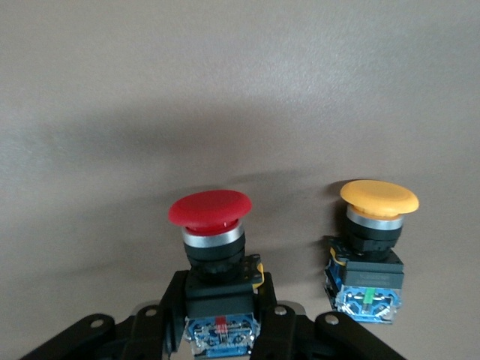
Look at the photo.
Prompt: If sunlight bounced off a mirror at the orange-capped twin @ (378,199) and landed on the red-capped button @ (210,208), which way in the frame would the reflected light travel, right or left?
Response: left

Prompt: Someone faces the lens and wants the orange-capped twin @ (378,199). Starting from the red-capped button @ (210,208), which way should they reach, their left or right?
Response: left

